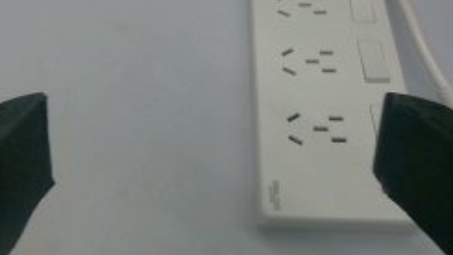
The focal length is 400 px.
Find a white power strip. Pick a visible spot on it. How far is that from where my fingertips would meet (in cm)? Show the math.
Where the fingertips would meet: at (206, 119), depth ≈ 11.2 cm
White power strip: at (326, 56), depth ≈ 24.4 cm
Ahead = object depth − fingertip depth = 24.4 − 11.2 = 13.2 cm
Right of the fingertips ≈ 8.4 cm
Down from the fingertips ≈ -2.8 cm
Total distance = √(ahead² + right² + down²) = √(13.2² + 8.4² + (-2.8)²) = 15.9 cm
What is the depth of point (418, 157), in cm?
8.1
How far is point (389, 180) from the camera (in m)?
0.09
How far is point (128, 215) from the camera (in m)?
0.23
